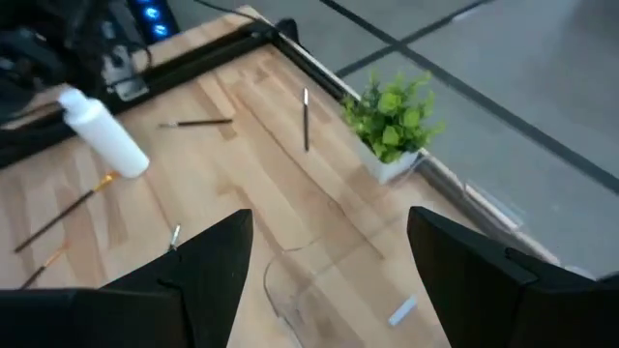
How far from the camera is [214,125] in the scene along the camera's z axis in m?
0.572

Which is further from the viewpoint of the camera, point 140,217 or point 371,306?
point 140,217

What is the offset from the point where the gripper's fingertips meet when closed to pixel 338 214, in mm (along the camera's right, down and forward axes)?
(33, 43, 340)

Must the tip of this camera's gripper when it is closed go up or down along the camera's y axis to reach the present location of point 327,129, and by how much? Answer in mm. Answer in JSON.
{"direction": "up", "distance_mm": 90}

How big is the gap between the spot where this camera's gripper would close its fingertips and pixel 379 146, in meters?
0.274

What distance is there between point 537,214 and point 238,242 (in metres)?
1.546

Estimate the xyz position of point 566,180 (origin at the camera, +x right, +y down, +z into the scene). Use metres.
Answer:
(1.136, 0.042, 1.372)

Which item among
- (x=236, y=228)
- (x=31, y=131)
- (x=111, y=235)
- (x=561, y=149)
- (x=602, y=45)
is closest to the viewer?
(x=236, y=228)

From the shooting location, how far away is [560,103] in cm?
159.8

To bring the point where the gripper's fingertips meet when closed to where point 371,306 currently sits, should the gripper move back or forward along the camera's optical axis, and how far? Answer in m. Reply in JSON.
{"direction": "forward", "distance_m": 0.267}

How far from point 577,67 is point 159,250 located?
2.240 meters

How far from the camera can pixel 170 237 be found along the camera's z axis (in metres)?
0.453

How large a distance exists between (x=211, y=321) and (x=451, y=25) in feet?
7.924

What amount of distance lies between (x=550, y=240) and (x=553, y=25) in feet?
4.965

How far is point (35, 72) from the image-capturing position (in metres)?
0.356

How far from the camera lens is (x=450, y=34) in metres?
2.002

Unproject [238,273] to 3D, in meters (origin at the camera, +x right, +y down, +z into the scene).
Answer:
(-0.020, 0.029, 0.090)

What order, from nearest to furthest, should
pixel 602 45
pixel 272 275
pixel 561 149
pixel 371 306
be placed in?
1. pixel 371 306
2. pixel 272 275
3. pixel 561 149
4. pixel 602 45

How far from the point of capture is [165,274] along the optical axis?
6.3 cm

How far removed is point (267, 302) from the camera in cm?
39.1

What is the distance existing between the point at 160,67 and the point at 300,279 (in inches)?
20.76

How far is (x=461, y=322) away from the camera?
3.05 inches

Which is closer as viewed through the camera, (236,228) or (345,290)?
(236,228)

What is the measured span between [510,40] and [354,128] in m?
2.050

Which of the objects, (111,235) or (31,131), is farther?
(31,131)

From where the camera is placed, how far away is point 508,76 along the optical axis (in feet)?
5.721

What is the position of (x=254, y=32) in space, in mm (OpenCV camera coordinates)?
(-119, -305, 692)
